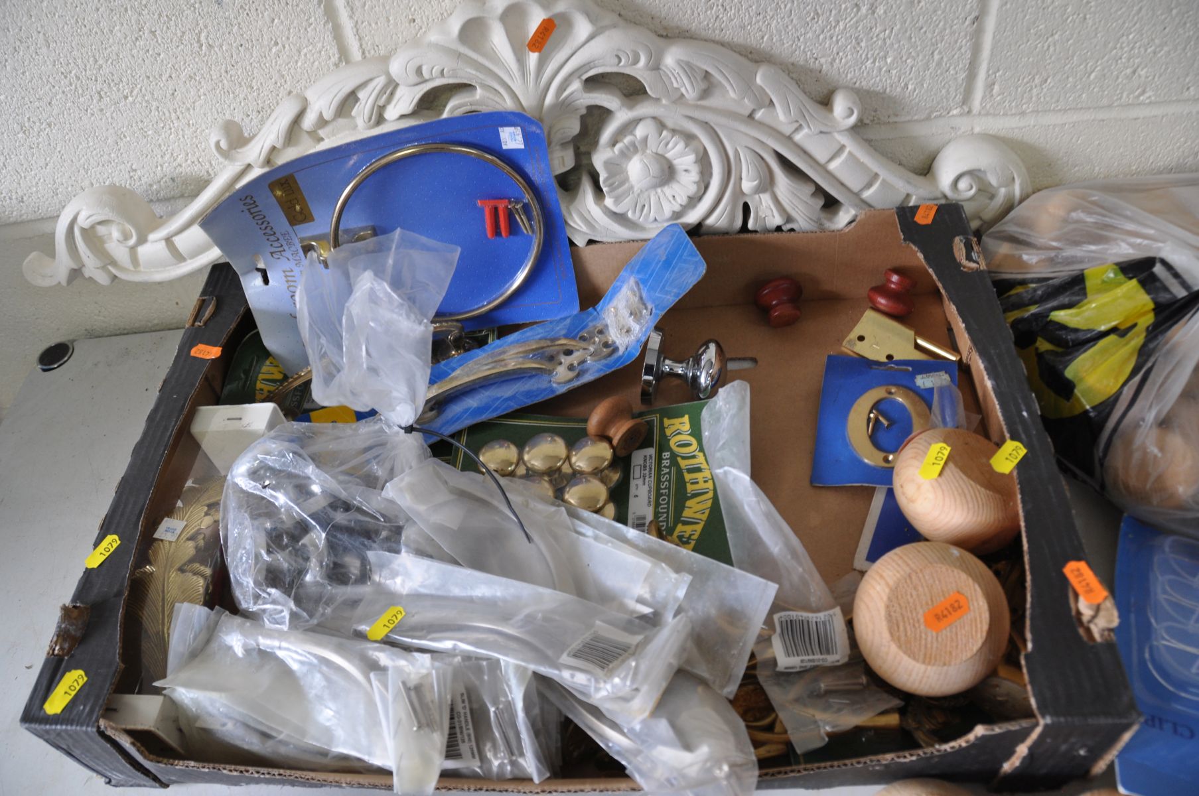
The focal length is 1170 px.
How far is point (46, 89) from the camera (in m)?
0.714
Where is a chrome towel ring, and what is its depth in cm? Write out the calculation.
Pixel: (515, 210)
Edge pixels: (357, 174), (540, 251)
Span in the image = √((540 − 357)² + (251 − 174)²) = 199 px
Actual span ≈ 12.0 cm
Distance = focal length × actual span / span in the image = 1170 × 12.0 / 199 = 70.6 cm
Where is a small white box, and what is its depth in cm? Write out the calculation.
Pixel: (231, 429)
Edge pixels: (197, 441), (282, 412)
Span in the image = √((282 − 197)² + (441 − 412)²) = 90 px
Actual span ≈ 5.3 cm
Distance = focal length × actual span / span in the image = 1170 × 5.3 / 90 = 68.9 cm
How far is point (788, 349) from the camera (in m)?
0.752
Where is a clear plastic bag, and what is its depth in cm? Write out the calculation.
Pixel: (799, 597)
Edge pixels: (723, 389), (835, 730)
Span in the image = √((835 − 723)² + (730 − 389)²) = 359 px
Actual span ≈ 18.8 cm
Distance = focal length × actual span / span in the image = 1170 × 18.8 / 359 = 61.3 cm
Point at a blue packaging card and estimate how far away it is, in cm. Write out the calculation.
Pixel: (413, 209)
Edge pixels: (208, 234), (560, 209)
Span in the image = √((560 − 208)² + (234 − 209)²) = 353 px
Actual span ≈ 21.7 cm
Distance = focal length × actual span / span in the image = 1170 × 21.7 / 353 = 71.9 cm
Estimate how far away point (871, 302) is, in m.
0.749
